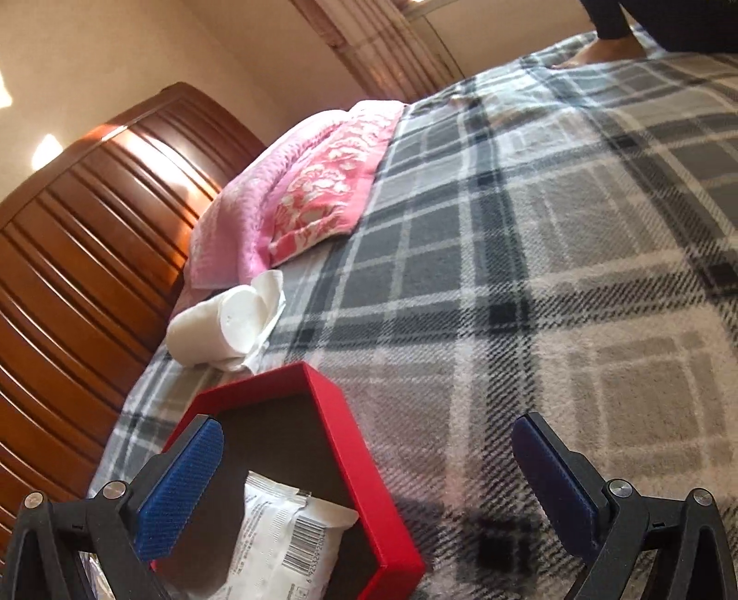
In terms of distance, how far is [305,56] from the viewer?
121.3 cm

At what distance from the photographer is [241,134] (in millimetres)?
894

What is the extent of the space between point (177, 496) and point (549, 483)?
0.099 m

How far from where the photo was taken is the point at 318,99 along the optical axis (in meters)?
1.406

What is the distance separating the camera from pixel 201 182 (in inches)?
28.79

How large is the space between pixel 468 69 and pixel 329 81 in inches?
30.27

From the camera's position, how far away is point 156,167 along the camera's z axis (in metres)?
0.614

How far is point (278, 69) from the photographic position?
126.7 centimetres

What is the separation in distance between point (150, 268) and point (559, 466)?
30.72 inches

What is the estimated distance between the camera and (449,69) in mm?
1209

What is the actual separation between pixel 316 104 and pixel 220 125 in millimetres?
805

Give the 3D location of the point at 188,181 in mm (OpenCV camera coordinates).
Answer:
(-536, -338, 694)

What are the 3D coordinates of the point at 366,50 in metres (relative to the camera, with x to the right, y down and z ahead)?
(-0.036, -1.278, 1.149)

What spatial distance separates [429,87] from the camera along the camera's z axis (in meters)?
1.265

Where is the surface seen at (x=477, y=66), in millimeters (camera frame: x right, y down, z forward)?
(558, -1246, 1172)

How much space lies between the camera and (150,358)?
0.513 m
